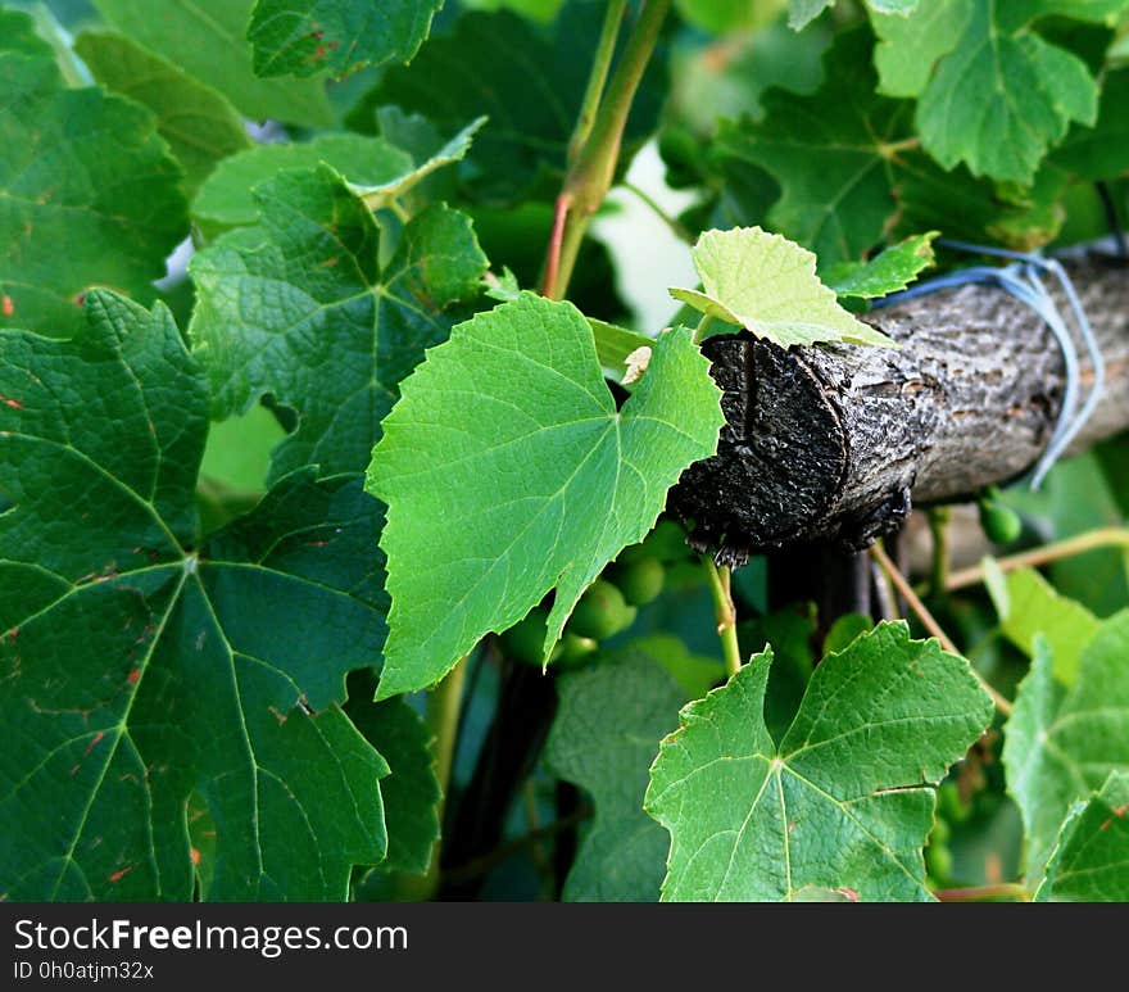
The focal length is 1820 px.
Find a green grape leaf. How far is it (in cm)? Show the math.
Position in the image: (521, 478)
Edge pixels: (379, 693), (671, 331)
Span in pixels = √((671 - 379)² + (693 - 331)²) = 465 px
Real span ≈ 10.3 cm
Distance from the camera = focal length · real span / span in pixels = 1820 · 10.3 / 465 = 40.3 cm
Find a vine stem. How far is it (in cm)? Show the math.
Position in the image: (444, 759)
Edge pixels: (421, 900), (459, 658)
Span in pixels = √((459 - 421)² + (900 - 658)²) = 245 px
Real span ≈ 7.2 cm
Distance from the camera = focal length · real span / span in pixels = 1820 · 7.2 / 245 = 53.5 cm
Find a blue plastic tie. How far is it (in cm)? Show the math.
Position in the image: (1051, 315)
Edge pixels: (966, 243), (1089, 417)
Span in pixels = √((1089 - 966)² + (417 - 243)²) = 213 px
Real span ≈ 6.5 cm
Distance from the camera = focal length · real span / span in pixels = 1820 · 6.5 / 213 = 55.5 cm
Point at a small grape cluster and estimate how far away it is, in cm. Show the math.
Position in the image: (603, 602)
Edge pixels: (513, 658), (685, 538)
Span in pixels = √((685 - 513)² + (658 - 538)²) = 210 px
Real span ≈ 5.7 cm
Distance from the camera = focal length · real span / span in pixels = 1820 · 5.7 / 210 = 49.4 cm
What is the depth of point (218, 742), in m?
0.440
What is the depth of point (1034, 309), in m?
0.548
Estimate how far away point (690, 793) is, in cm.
42.3
